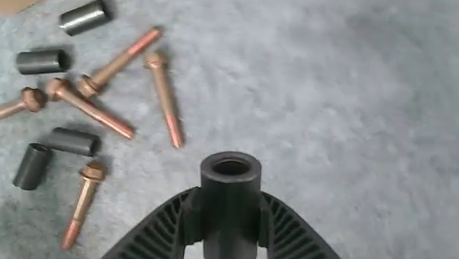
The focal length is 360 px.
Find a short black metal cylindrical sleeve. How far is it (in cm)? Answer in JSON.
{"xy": [229, 196], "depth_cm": 11.5}
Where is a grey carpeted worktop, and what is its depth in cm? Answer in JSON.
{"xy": [388, 70], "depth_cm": 26.8}
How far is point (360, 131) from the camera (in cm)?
27.2
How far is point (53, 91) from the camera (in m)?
0.28
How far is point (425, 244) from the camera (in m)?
0.27
